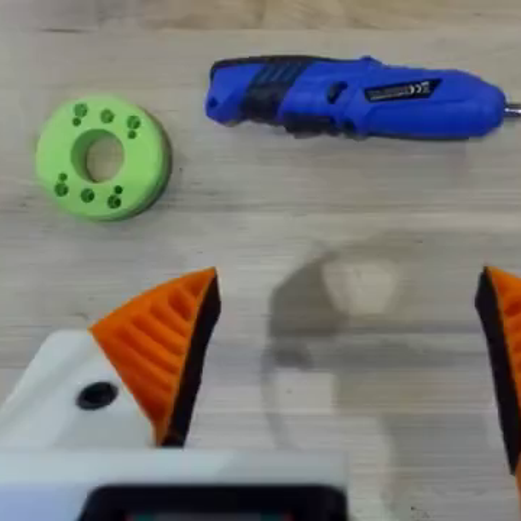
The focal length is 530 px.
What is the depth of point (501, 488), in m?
0.383
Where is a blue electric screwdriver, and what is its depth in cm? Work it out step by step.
Pixel: (316, 94)
Endpoints: (209, 92), (505, 100)
Apparent size = sqrt((505 - 209)^2 + (100 - 92)^2) = 296 px
Physical size ≈ 20.1 cm
Distance = focal length * physical size / apparent size = 530 * 20.1 / 296 = 36.0 cm
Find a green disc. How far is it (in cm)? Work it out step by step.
Pixel: (93, 117)
Endpoints: (36, 157), (167, 157)
Apparent size = 167 - 36 = 131 px
Physical size ≈ 9.2 cm
Distance = focal length * physical size / apparent size = 530 * 9.2 / 131 = 37.2 cm
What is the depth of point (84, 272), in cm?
39.0
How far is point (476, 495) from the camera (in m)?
0.383
